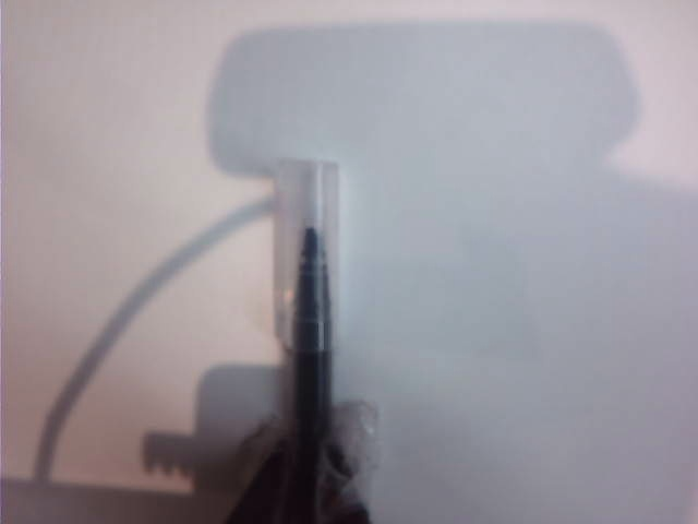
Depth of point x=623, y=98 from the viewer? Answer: Roughly 10.2 cm
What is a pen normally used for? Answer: Writing or drawing
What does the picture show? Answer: A blurry view of a dark pen with a clear cap, held upright at the bottom of the frame against a pale surface with grey-blue shadows on it.
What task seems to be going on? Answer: Holding a pen over a pale surface
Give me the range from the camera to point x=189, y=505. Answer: Roughly 11.5 cm
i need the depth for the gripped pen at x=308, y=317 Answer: Roughly 10.7 cm
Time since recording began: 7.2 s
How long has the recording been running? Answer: 7.2 s
